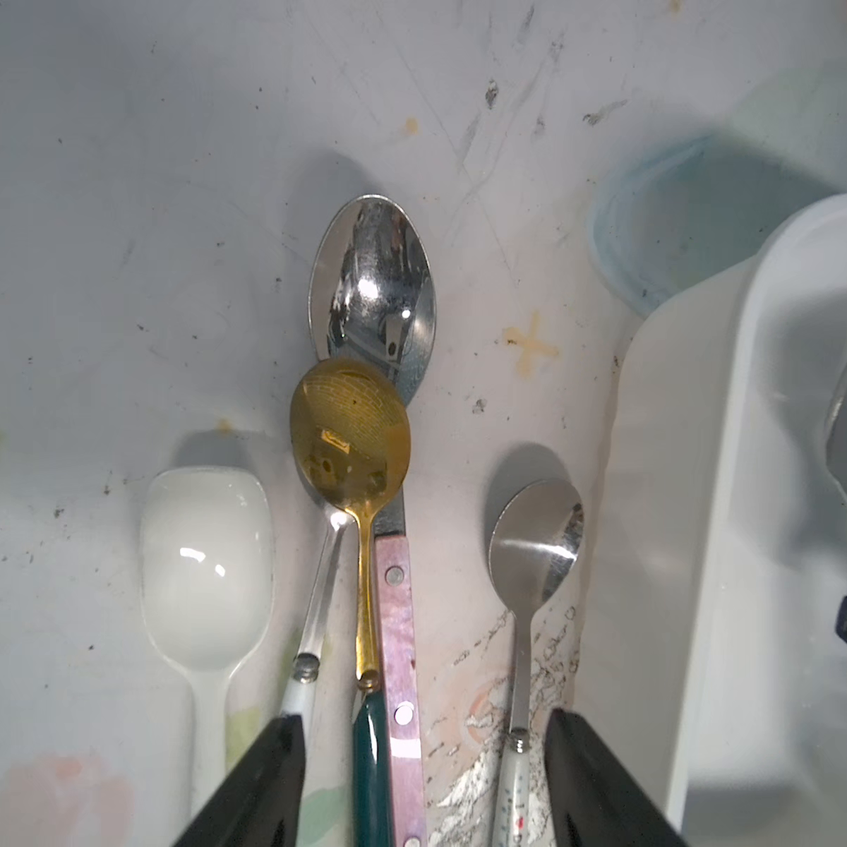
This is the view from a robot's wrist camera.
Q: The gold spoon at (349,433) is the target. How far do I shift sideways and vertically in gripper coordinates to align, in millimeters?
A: Left: 24 mm, up: 24 mm.
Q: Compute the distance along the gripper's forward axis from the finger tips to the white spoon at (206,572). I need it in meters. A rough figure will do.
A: 0.05 m.
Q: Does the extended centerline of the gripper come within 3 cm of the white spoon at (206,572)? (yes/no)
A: No.
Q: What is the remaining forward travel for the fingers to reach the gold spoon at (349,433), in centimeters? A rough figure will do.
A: 7 cm.
